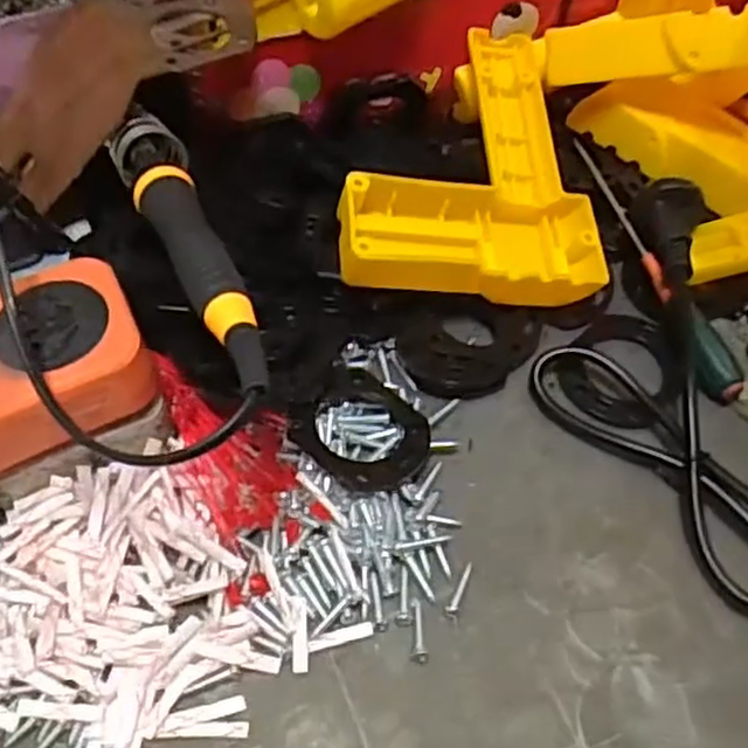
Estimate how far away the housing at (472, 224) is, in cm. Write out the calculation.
Edges: (486, 29), (487, 301)
Actual size ≈ 12.7 cm
Size in the image = √((487 − 486)² + (301 − 29)²) = 272 px
Focal length ≈ 800 px
Distance from the camera = focal length × actual size ÷ size in the image = 800 × 12.7 ÷ 272 = 37.4 cm
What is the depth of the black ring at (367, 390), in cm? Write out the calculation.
Edges: (295, 404), (395, 489)
Actual size ≈ 5.4 cm
Size in the image = √((395 − 295)² + (489 − 404)²) = 131 px
Distance from the camera = focal length × actual size ÷ size in the image = 800 × 5.4 ÷ 131 = 33.0 cm
